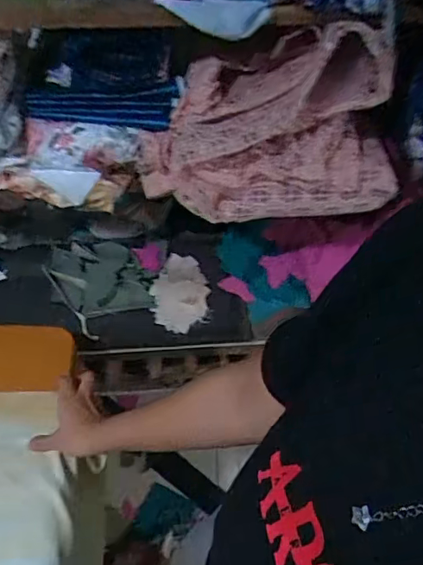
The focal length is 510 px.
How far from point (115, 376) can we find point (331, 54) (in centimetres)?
78.0

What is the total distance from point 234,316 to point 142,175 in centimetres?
30.9

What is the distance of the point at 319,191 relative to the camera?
0.66 meters

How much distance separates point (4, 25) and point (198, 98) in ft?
0.76

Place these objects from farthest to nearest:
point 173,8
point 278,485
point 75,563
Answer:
point 75,563, point 173,8, point 278,485

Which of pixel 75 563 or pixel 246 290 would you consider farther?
pixel 75 563

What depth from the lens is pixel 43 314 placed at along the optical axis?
872 mm

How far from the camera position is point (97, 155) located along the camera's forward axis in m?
0.67

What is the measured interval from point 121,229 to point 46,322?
245 mm

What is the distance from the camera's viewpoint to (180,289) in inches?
35.79

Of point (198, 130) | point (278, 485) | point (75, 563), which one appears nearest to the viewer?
point (278, 485)

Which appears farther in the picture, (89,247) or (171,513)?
(171,513)

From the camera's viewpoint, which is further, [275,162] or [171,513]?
[171,513]

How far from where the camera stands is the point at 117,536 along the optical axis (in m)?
1.23

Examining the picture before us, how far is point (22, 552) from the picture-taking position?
1.822 ft

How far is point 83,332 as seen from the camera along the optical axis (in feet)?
2.85

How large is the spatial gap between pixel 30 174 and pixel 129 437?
366 mm

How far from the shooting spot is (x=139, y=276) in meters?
0.92

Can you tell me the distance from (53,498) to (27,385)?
220 mm

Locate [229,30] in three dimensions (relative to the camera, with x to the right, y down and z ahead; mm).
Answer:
(19, -270, 554)

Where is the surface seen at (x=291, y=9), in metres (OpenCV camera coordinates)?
(0.085, -0.290, 0.551)

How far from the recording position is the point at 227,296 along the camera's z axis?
2.990 feet

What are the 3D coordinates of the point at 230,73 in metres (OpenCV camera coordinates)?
(0.025, -0.266, 0.659)
